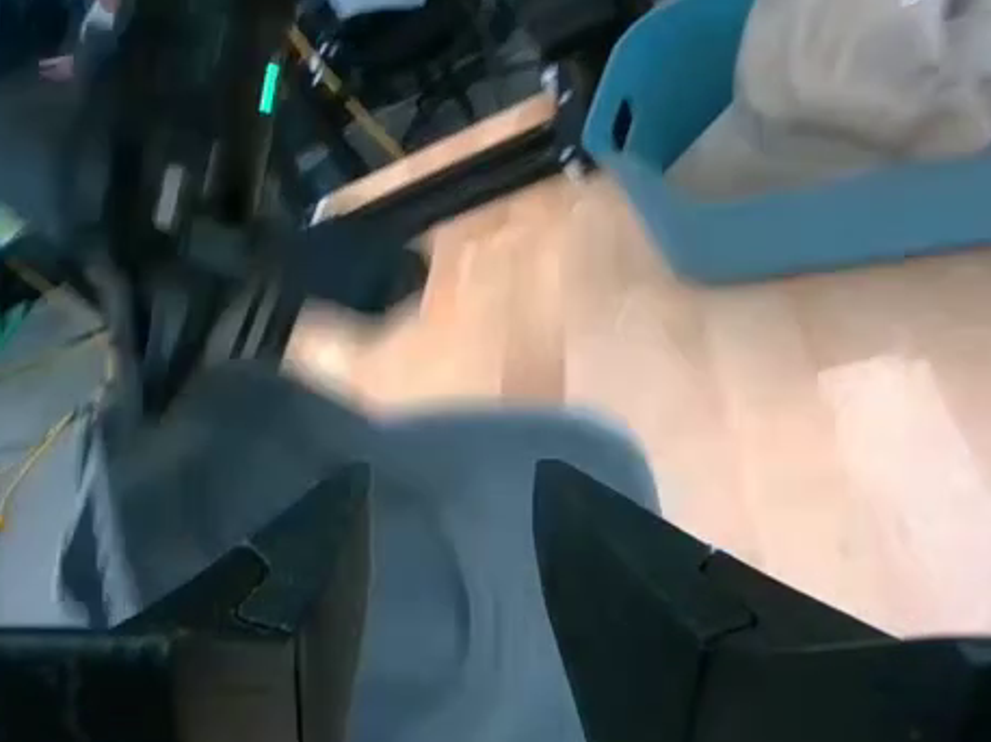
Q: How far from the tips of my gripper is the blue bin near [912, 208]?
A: 372 millimeters
